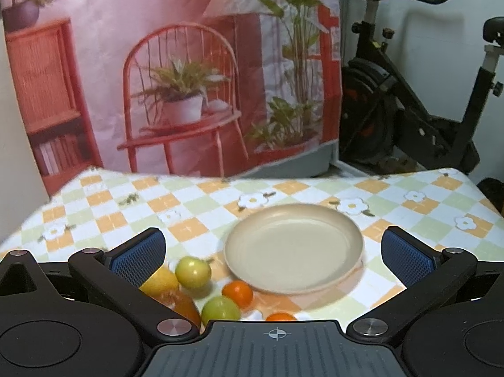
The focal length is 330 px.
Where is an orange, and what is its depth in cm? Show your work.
Position in the image: (237, 291)
Opposite edges: (227, 283), (251, 302)
Span in the image = √((251 − 227)² + (302 − 283)²) = 31 px
Actual span ≈ 3.6 cm
Distance from the camera = focal length × actual span / span in the image = 330 × 3.6 / 31 = 38.3 cm
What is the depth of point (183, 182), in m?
0.684
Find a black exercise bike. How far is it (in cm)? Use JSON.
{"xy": [383, 115], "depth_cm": 139.2}
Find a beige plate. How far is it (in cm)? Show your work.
Position in the image: (287, 249)
Opposite edges: (224, 249), (362, 249)
Span in the image = 362 − 224 = 138 px
Actual span ≈ 19.2 cm
Distance from the camera = focal length × actual span / span in the image = 330 × 19.2 / 138 = 45.9 cm
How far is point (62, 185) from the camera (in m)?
0.892
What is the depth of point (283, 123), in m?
1.337
